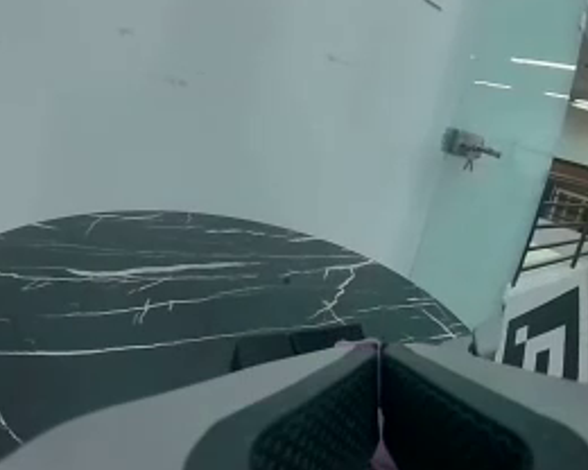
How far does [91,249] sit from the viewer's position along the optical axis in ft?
1.814

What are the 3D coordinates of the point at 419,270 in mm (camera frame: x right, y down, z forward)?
(453, 138, 1199)

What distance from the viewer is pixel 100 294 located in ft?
1.495

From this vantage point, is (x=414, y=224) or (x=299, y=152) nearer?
(x=299, y=152)

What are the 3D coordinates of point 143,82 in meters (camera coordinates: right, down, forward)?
(-0.325, -0.304, 0.667)

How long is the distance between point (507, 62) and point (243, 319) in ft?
3.972

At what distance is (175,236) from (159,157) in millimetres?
196

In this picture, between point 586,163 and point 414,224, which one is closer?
point 414,224

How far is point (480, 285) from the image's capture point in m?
1.400

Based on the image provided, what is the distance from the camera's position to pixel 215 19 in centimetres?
66.0

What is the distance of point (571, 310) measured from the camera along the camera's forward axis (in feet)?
0.377

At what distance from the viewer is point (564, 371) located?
0.105m

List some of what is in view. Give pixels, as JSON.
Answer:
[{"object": "glass wall", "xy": [561, 132]}]

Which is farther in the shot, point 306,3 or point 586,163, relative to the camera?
point 586,163

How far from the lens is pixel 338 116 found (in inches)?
33.58

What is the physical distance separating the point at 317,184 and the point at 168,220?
390 mm

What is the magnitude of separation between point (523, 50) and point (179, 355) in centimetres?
140.1

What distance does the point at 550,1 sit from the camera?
2.987 ft
